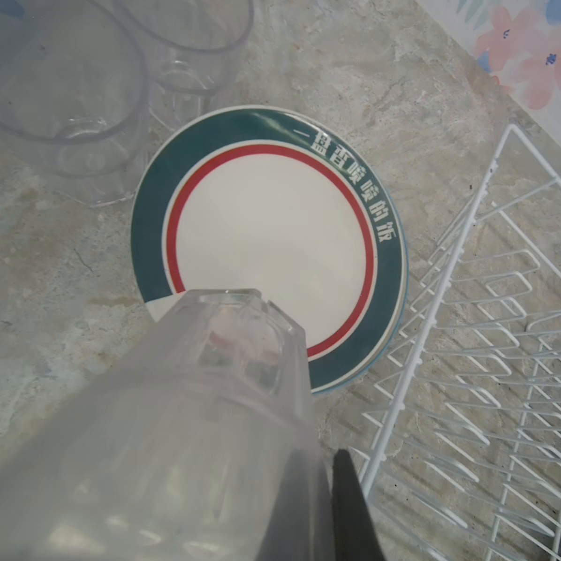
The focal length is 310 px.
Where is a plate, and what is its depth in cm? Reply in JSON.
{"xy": [271, 233], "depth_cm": 24.4}
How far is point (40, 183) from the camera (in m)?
0.22
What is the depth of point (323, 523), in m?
0.07
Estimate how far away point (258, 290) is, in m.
0.23
